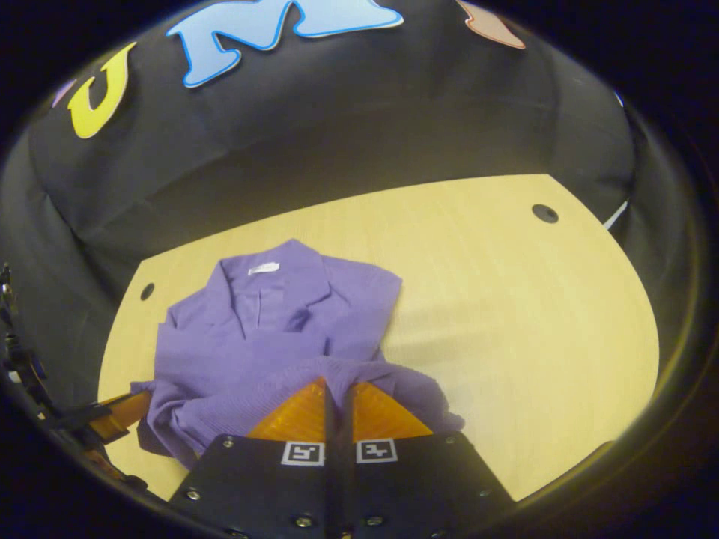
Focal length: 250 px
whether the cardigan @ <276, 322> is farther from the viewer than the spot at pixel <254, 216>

No.

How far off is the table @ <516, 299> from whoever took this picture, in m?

The distance from the camera to the table @ <516, 299> is 0.251 meters.

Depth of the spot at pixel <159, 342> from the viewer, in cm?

Relative to the camera, the spot at pixel <159, 342> sits at a depth of 27.8 centimeters.

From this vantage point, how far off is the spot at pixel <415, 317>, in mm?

The spot at pixel <415, 317> appears at a camera distance of 266 millimeters.

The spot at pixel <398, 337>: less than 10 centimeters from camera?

No.

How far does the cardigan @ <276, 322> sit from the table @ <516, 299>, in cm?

The table @ <516, 299> and the cardigan @ <276, 322> sit about 30.2 centimeters from each other.

